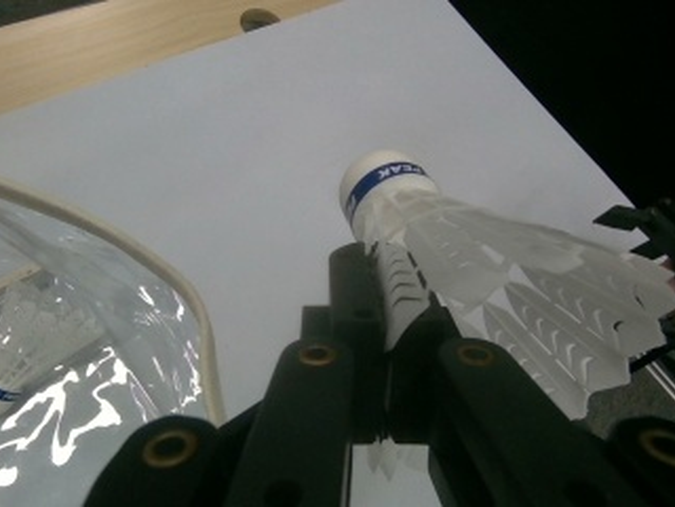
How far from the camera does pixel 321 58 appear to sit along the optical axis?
48.8 cm

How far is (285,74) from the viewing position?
1.519 feet

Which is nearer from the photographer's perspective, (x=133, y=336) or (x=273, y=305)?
(x=133, y=336)

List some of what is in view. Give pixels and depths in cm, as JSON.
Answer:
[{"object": "bag", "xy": [142, 263], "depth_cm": 15.3}]

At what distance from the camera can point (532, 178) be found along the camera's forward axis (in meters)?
0.525

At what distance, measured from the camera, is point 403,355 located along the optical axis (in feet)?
0.264

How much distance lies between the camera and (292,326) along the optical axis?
371 millimetres

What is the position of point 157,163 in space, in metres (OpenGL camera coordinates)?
(-0.153, 0.076, -0.382)

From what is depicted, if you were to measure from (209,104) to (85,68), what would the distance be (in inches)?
4.56

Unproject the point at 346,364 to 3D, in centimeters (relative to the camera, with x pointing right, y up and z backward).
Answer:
(0.1, -1.7, -7.0)

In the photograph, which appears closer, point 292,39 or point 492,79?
point 292,39

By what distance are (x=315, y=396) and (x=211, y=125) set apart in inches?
15.43

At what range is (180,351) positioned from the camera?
13.24 inches

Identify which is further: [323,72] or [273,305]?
[323,72]

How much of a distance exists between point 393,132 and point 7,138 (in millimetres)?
346

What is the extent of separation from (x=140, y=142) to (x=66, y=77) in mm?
96

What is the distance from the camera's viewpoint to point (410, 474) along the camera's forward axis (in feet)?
1.185

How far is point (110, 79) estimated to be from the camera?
39.6cm
